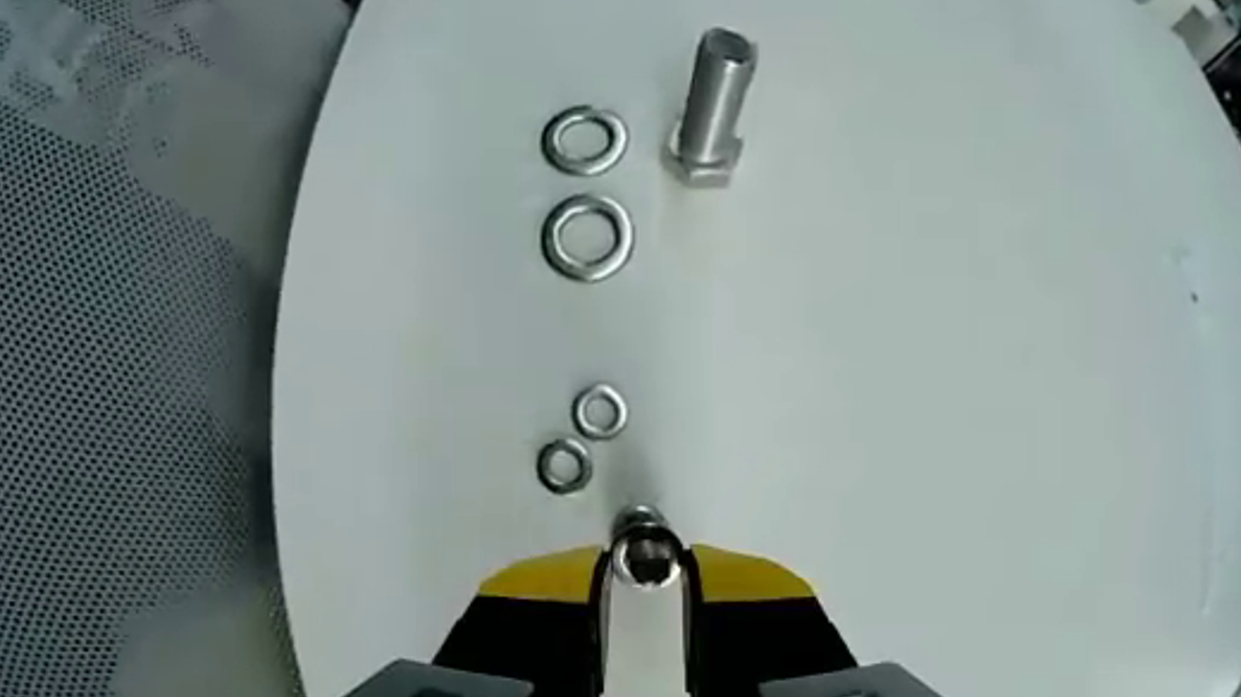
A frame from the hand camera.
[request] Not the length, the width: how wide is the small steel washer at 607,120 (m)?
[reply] 0.036 m
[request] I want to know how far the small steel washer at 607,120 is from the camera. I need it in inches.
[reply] 8.1 in
